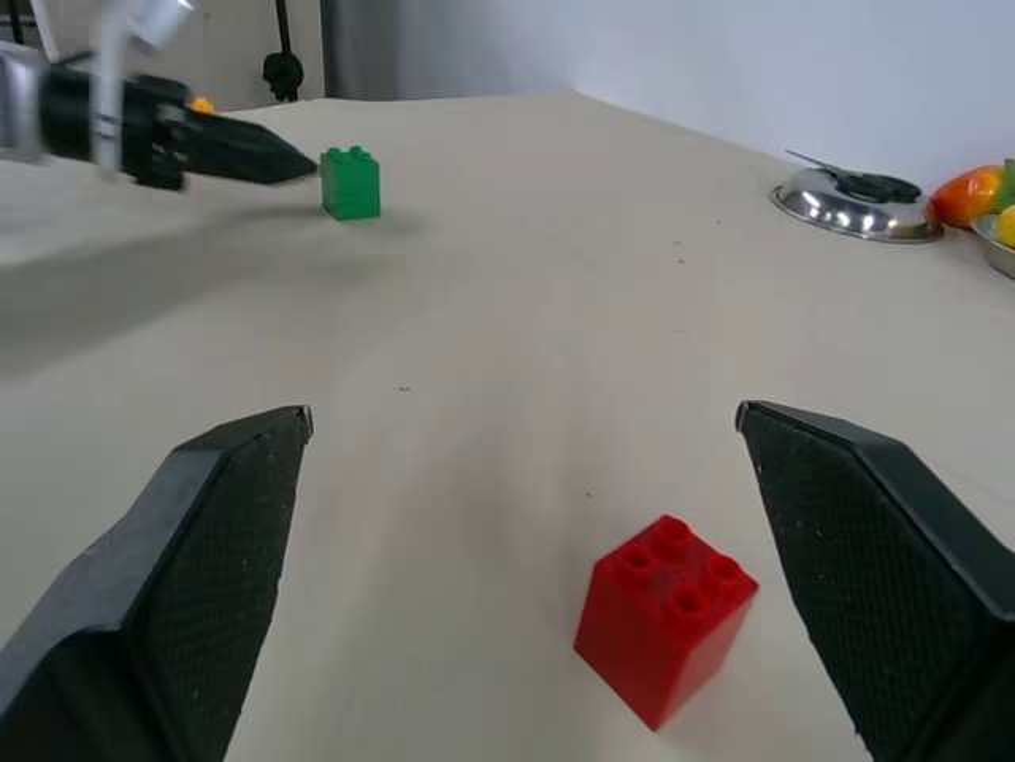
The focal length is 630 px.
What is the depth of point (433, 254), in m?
0.413
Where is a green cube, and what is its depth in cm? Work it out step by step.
Position in the image: (351, 173)
Edges: (348, 152), (353, 218)
Size in the image = sqrt((353 - 348)**2 + (218 - 152)**2) = 66 px
Real size ~ 4.5 cm
Distance = focal length * real size / size in the image = 630 * 4.5 / 66 = 43.0 cm
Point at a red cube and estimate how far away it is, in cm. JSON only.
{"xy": [668, 602], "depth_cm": 14.9}
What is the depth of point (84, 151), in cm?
33.4
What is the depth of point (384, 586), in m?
0.195
